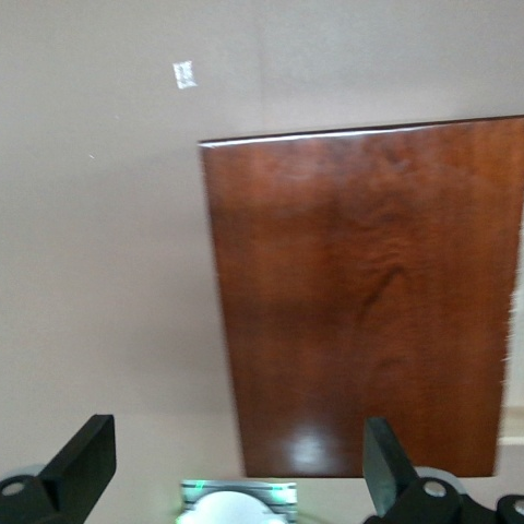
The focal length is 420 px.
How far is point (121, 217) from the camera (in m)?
0.585
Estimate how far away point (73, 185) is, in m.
0.575
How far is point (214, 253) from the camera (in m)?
0.366
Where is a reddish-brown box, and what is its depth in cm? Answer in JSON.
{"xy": [361, 296], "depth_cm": 36.6}
